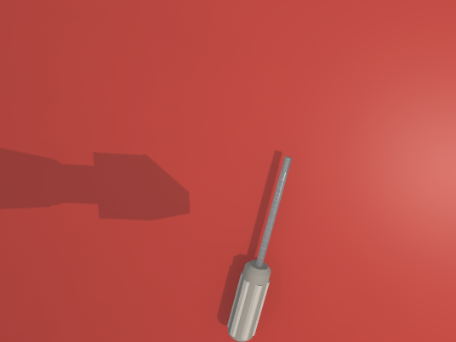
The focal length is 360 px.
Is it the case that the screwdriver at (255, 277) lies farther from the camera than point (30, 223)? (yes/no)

no

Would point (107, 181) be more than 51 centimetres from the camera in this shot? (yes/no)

no

